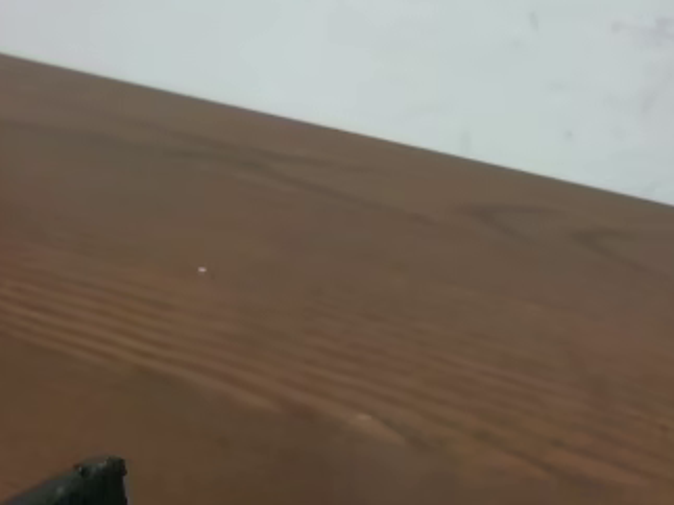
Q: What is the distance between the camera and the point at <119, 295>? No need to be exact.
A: Approximately 40 cm.
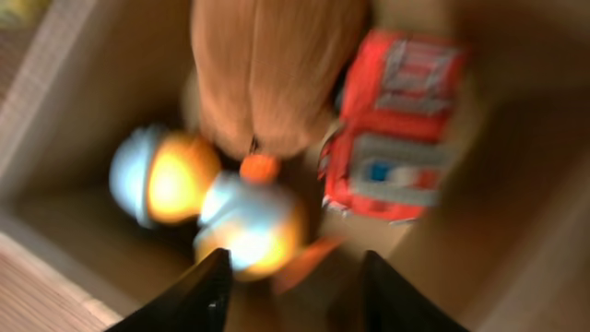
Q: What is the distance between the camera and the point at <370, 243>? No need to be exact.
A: Approximately 21 cm.
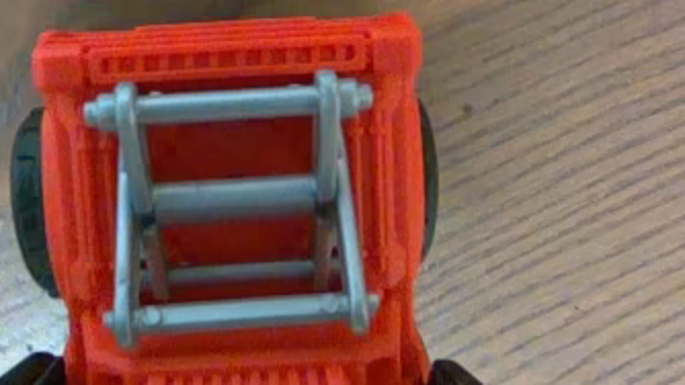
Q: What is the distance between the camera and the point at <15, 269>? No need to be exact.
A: Approximately 12 cm.
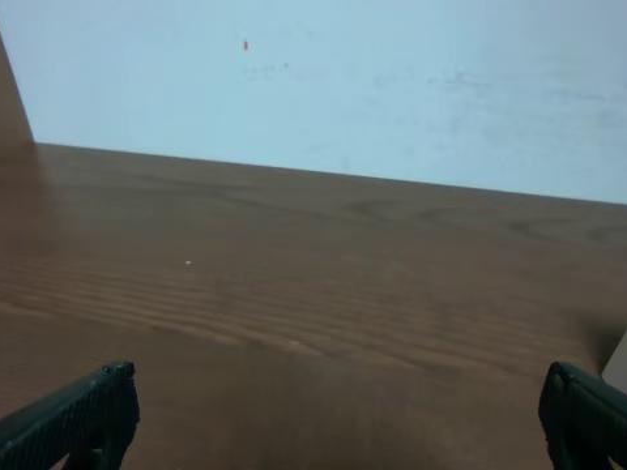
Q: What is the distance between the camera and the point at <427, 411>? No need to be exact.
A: Approximately 28 cm.
